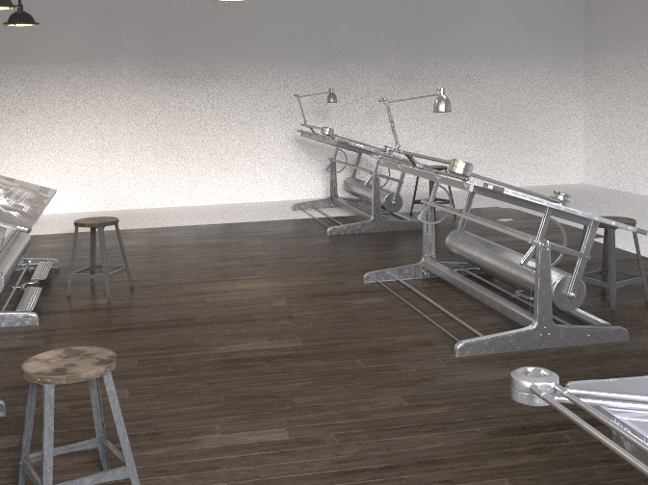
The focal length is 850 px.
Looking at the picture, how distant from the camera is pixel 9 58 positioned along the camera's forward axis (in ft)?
31.5

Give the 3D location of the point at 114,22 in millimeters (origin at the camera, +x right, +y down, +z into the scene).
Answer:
(-2464, -2582, 9792)

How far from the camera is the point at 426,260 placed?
6.21m

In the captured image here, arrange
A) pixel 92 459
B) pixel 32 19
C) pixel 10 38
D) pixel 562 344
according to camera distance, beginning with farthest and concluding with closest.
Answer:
pixel 10 38 → pixel 32 19 → pixel 562 344 → pixel 92 459

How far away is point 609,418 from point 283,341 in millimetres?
3245

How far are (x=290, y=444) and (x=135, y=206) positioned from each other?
7.21m

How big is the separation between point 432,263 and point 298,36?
511 cm

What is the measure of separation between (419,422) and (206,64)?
24.0 feet

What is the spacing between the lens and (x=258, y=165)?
10488mm

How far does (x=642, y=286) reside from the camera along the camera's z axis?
5883mm

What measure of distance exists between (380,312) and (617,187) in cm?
640

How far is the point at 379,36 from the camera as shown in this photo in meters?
10.6

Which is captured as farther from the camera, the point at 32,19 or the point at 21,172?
the point at 21,172

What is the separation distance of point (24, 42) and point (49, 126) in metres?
1.00

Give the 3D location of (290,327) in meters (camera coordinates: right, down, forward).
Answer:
(-0.20, 0.50, 5.08)

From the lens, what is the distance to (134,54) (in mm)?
9913

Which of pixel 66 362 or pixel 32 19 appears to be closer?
pixel 66 362

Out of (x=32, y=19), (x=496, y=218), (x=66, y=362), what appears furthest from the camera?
(x=496, y=218)

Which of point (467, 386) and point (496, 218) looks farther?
point (496, 218)

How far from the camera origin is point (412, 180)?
36.0ft

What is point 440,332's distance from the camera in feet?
16.1

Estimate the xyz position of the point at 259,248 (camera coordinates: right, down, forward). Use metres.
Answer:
(-0.57, 0.05, 7.52)

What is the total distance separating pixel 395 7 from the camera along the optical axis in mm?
10531
